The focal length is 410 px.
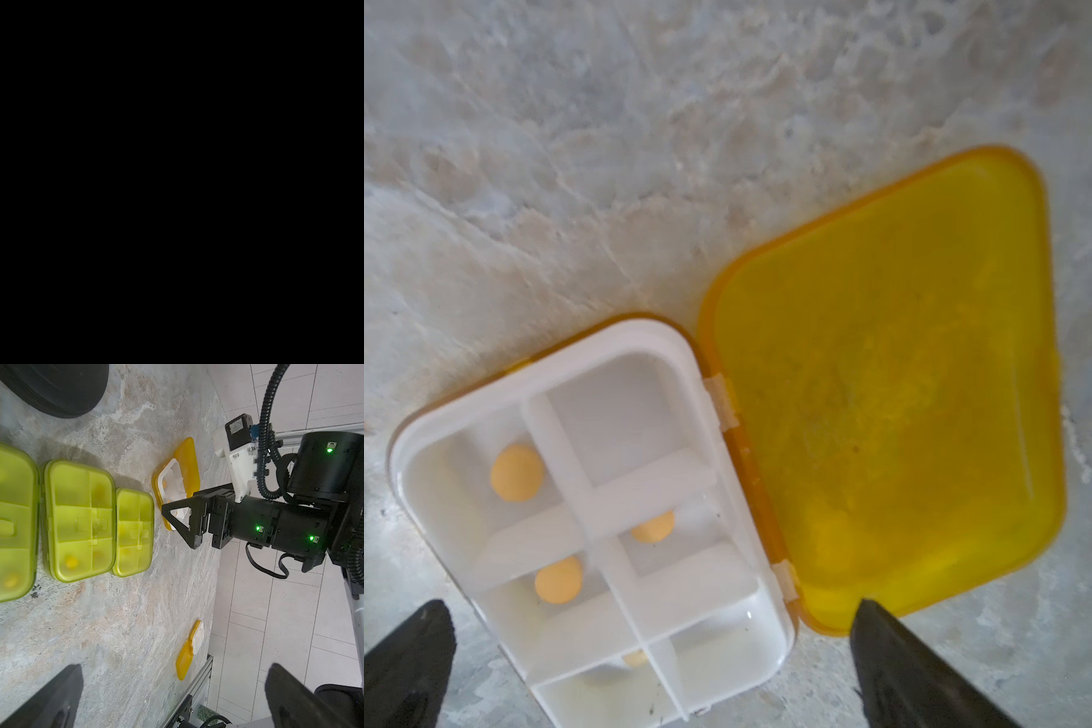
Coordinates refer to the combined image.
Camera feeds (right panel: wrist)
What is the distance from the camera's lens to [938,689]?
7.4 centimetres

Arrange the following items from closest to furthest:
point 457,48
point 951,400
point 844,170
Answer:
point 457,48
point 844,170
point 951,400

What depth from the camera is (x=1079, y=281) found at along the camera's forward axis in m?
0.124

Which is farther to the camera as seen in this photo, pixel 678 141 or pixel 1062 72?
pixel 1062 72

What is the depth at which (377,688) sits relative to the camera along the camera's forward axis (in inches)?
2.17

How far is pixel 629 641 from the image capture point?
0.106 meters

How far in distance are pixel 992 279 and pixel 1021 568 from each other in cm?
8.8

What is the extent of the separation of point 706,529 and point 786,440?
31mm

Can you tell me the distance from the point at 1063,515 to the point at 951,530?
1.42 inches

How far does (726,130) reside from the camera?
0.090 m

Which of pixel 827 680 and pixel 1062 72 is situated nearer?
pixel 1062 72

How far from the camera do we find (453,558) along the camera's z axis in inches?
3.62

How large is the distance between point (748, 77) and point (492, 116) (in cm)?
5.2

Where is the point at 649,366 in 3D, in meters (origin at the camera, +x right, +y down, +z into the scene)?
(-0.020, 0.001, 0.096)

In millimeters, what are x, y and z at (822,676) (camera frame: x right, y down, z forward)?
(29, 94, 136)

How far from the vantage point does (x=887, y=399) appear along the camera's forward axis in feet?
0.378

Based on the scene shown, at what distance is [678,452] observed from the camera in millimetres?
103

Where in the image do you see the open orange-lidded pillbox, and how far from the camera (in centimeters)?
(582,524), 10.0 centimeters
